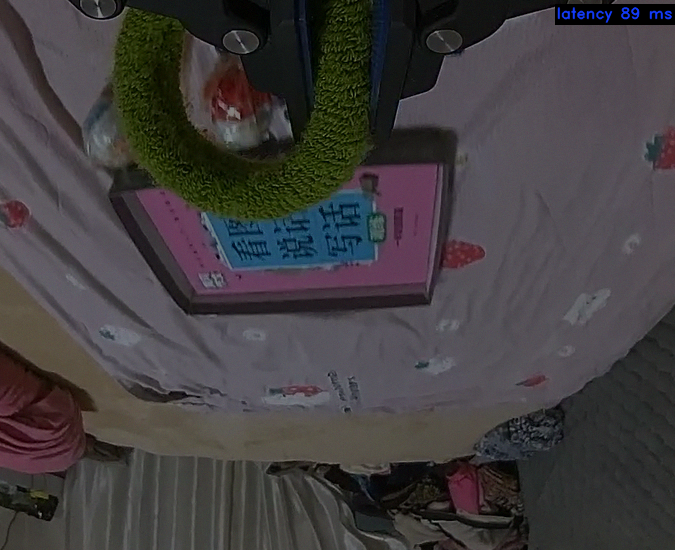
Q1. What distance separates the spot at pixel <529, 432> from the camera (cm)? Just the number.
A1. 118.3

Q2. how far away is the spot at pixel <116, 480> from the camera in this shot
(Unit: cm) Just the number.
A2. 263.8

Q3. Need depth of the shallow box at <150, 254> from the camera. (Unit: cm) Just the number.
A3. 47.2

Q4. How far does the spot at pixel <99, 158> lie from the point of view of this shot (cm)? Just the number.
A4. 30.8

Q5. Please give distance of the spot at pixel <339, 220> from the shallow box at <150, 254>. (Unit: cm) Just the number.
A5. 20.8

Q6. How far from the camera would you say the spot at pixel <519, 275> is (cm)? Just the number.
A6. 53.4

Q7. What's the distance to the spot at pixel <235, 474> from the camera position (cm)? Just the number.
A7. 260.4

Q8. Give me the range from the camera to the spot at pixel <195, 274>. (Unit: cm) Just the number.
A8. 53.4

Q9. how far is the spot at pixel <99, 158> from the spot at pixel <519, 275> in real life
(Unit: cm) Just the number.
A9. 47.2

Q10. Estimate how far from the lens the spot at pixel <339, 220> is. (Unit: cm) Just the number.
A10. 46.0

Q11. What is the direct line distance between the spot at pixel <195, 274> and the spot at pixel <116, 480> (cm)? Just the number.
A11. 285.5

